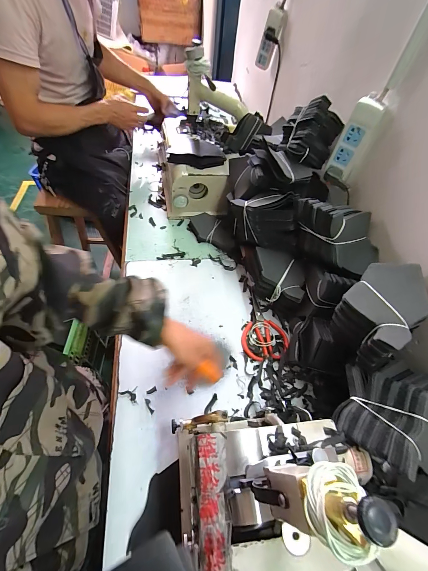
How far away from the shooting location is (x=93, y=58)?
0.71 meters

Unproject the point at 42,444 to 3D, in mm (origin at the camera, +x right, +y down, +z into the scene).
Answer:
(-186, 172, 279)

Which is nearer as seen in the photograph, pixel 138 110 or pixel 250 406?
pixel 250 406

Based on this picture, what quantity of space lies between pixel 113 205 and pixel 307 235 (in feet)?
2.08

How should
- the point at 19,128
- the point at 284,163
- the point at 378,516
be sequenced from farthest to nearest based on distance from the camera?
the point at 19,128
the point at 284,163
the point at 378,516

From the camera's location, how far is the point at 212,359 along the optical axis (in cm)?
42.2

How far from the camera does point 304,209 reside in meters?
0.54

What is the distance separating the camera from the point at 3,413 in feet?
0.77

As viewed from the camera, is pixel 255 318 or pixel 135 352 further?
pixel 255 318

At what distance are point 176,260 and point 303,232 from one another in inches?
13.54

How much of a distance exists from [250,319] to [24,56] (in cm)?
78.2

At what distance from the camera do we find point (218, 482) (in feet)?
1.12

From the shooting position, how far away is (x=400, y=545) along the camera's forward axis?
236mm

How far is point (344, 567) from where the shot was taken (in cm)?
30.6

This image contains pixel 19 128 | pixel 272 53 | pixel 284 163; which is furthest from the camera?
pixel 272 53

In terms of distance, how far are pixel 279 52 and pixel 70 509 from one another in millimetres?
1349

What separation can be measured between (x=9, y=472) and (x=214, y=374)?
0.26 m

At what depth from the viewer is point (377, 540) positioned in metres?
0.15

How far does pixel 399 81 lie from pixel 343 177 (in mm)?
177

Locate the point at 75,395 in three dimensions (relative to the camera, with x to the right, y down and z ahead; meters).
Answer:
(-0.223, 0.178, 0.416)

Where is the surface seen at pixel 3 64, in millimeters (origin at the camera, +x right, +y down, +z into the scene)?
(-457, -479, 558)

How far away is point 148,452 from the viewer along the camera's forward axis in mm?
467
